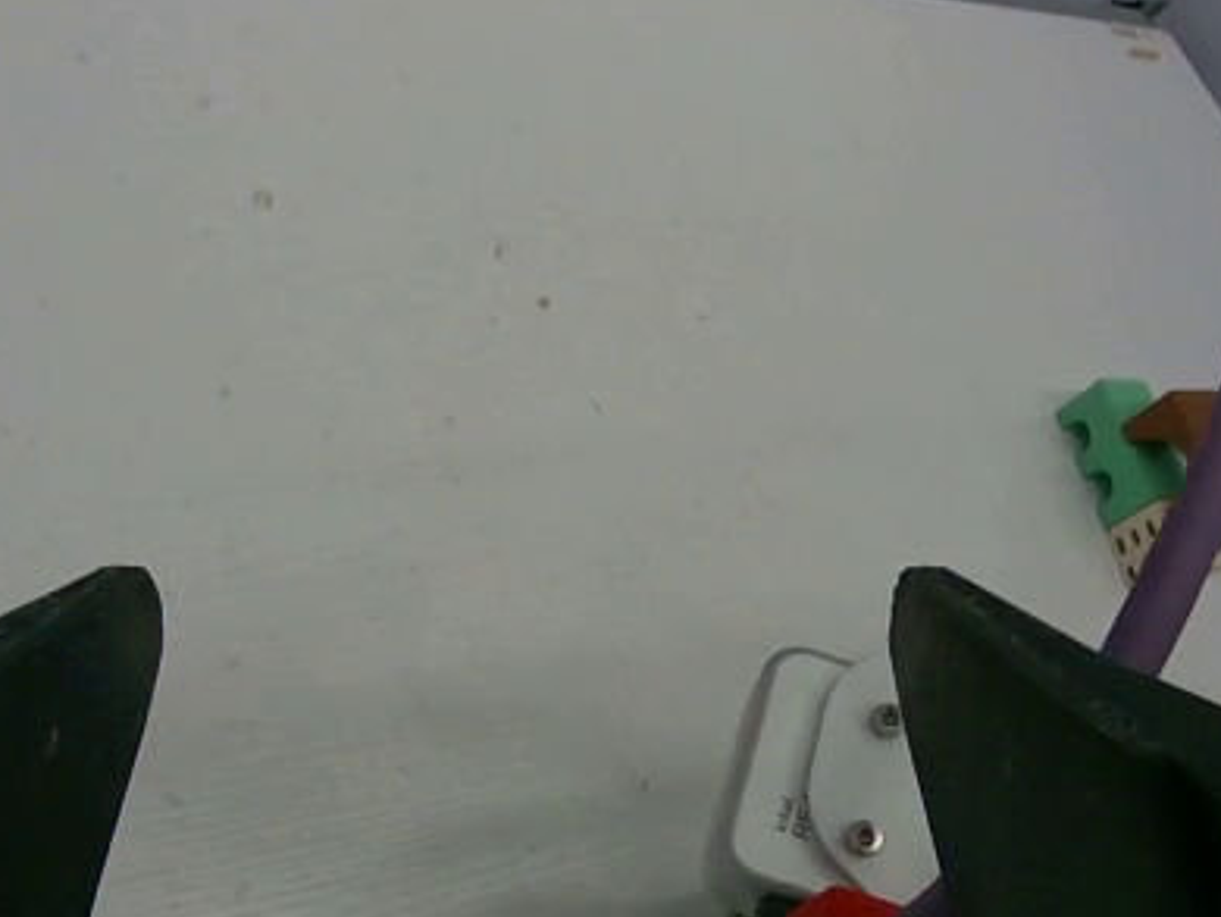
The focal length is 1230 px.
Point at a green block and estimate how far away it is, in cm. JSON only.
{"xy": [1134, 474], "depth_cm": 52.1}
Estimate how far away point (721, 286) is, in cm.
51.1
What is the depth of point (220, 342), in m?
0.40
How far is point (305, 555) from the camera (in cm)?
37.5
